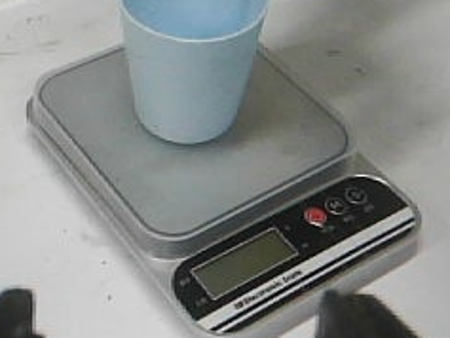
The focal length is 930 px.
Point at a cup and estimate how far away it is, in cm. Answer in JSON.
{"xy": [194, 4], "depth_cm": 49.8}
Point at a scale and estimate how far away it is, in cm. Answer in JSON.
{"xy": [253, 221], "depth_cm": 48.3}
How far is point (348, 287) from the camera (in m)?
0.478
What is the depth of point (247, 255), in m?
0.470
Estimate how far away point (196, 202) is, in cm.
47.4
